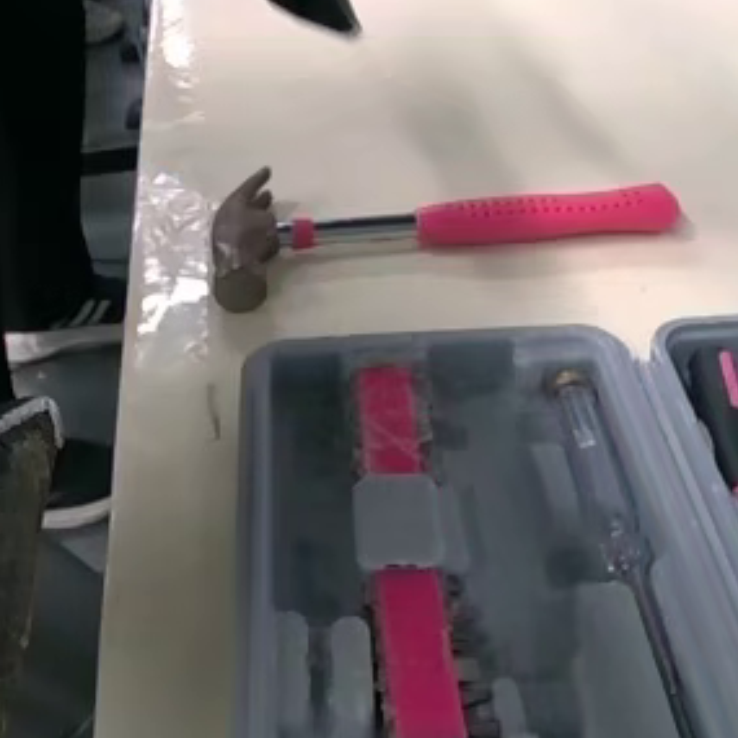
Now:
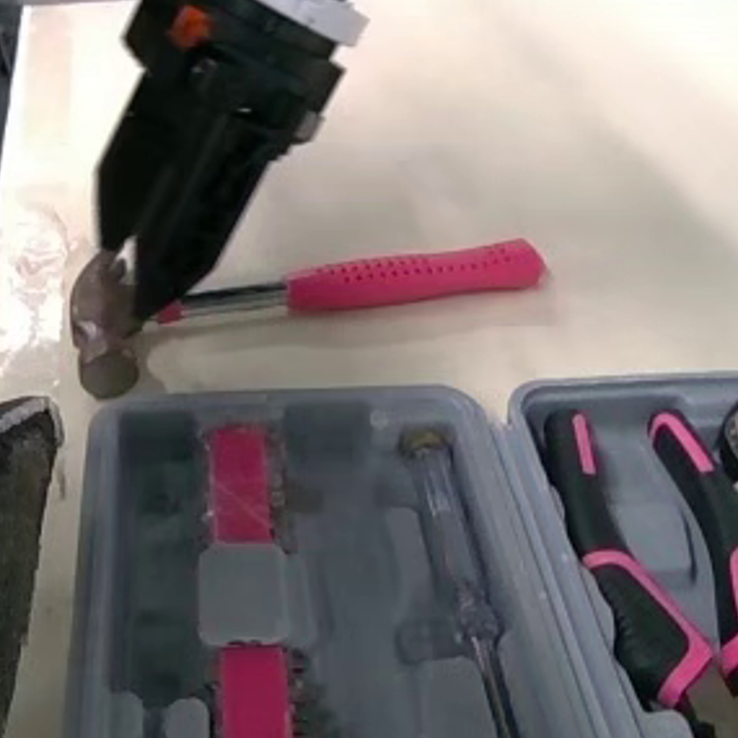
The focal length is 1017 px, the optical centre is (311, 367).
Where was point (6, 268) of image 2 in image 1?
[151, 228]
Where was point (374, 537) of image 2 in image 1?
[522, 470]
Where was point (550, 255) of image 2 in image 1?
[686, 198]
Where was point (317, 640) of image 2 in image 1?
[470, 566]
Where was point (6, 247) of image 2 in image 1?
[150, 208]
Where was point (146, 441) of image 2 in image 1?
[296, 384]
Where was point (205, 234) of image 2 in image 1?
moved
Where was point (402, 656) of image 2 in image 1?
[555, 581]
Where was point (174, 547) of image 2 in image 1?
[328, 479]
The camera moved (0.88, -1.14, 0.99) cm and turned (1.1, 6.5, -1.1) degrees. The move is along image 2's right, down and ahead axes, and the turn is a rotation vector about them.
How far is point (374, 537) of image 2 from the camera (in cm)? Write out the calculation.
In image 1: (522, 470)
Lens distortion: small
Corrected for the turn = (522, 470) rotated by (-1.1, -6.5, 1.1) degrees = (402, 491)
Disparity in y = 491 - 537 = -46 px
Pixels from centre = 491 - 367 = 124 px
Depth = (focal length · move down - pixels from centre · move ahead) / disparity = (1017 · (-1.14) - 124 · 0.99) / (-46) = (-1159.38 - 122.76) / (-46) = -1282.14 / (-46) = 27.9 cm
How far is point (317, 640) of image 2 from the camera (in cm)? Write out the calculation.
In image 1: (470, 566)
Lens distortion: small
Corrected for the turn = (470, 566) rotated by (-1.1, -6.5, 1.1) degrees = (350, 586)
Disparity in y = 586 - 640 = -54 px
Pixels from centre = 586 - 367 = 219 px
Depth = (focal length · move down - pixels from centre · move ahead) / disparity = (1017 · (-1.14) - 219 · 0.99) / (-54) = (-1159.38 - 216.81) / (-54) = -1376.19 / (-54) = 25.5 cm
